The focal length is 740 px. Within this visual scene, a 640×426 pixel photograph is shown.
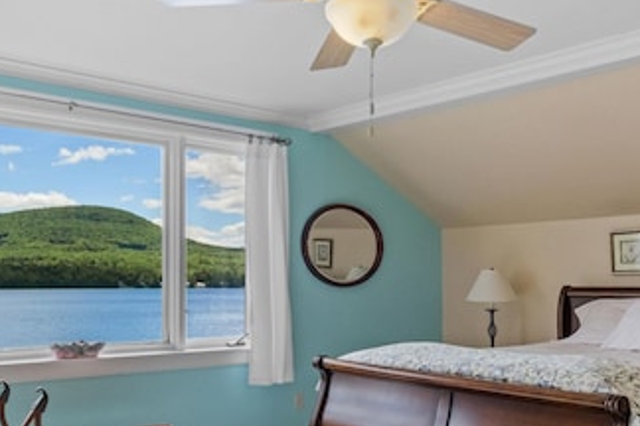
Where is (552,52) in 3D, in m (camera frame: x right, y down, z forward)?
(1.21, -0.83, 3.88)

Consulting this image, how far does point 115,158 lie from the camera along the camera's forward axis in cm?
472

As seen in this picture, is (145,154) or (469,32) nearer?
(469,32)

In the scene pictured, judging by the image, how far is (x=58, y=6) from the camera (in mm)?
3364

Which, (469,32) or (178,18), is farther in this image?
(178,18)

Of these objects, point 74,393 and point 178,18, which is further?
point 74,393

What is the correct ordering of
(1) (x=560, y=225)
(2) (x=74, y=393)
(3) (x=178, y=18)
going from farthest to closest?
(1) (x=560, y=225), (2) (x=74, y=393), (3) (x=178, y=18)

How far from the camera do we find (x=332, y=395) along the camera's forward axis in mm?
3668

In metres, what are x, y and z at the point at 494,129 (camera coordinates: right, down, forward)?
(1.13, -0.54, 4.80)

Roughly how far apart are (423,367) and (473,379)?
1.01ft

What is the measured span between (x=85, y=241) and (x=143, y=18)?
5.32 feet

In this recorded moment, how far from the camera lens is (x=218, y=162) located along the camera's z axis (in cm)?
514

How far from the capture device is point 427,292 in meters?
6.08

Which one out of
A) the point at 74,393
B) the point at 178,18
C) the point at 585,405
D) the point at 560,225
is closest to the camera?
the point at 585,405

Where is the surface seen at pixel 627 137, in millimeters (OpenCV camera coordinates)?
(1819, -447, 4338)

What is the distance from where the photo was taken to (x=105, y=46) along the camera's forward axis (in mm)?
3887

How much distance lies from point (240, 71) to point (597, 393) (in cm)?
269

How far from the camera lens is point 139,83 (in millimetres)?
4528

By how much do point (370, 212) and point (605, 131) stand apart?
1.96 metres

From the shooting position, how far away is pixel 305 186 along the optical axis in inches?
212

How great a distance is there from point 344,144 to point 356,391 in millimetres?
2511

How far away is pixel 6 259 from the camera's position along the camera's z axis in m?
4.30

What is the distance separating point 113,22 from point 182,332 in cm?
205
